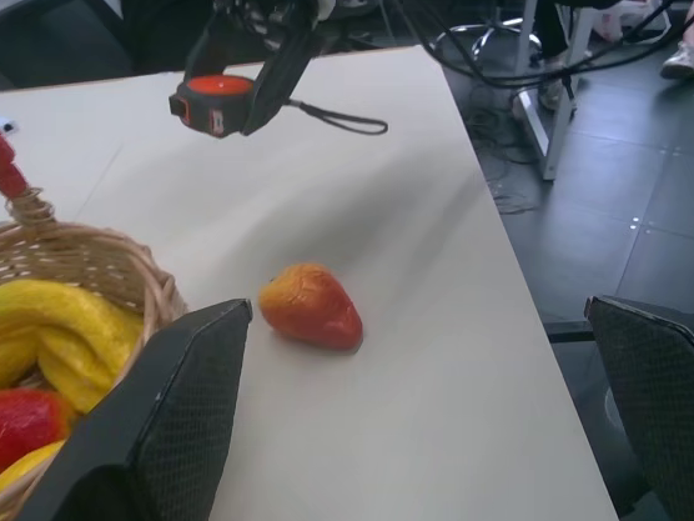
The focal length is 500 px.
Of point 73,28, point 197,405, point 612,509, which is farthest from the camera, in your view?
point 73,28

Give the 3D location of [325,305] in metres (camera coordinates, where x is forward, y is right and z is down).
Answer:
(0.312, -0.014, 0.029)

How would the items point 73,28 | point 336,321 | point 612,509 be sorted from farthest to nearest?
point 73,28
point 336,321
point 612,509

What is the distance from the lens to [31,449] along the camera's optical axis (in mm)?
261

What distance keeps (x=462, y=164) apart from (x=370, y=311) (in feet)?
0.664

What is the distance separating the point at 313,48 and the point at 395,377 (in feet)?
0.695

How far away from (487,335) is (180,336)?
0.274m

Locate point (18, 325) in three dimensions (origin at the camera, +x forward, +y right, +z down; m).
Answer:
(0.291, -0.194, 0.038)

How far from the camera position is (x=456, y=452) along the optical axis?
0.863ft

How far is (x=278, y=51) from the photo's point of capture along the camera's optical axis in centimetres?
29.5

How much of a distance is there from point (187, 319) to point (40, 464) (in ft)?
0.430

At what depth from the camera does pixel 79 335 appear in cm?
29.1

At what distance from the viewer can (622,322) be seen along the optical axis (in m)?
0.088

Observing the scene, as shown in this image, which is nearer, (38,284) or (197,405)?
(197,405)

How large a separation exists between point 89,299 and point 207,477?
25.4cm

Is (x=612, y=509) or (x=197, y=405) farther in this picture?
(x=612, y=509)

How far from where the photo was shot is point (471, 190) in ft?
1.442

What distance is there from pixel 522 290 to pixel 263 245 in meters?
0.209

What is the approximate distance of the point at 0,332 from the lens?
291 millimetres

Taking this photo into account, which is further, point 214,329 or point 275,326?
point 275,326

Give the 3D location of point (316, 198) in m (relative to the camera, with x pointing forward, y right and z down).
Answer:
(0.458, -0.028, -0.057)

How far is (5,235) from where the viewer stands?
28.8 cm

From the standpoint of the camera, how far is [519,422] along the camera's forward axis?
0.271 metres
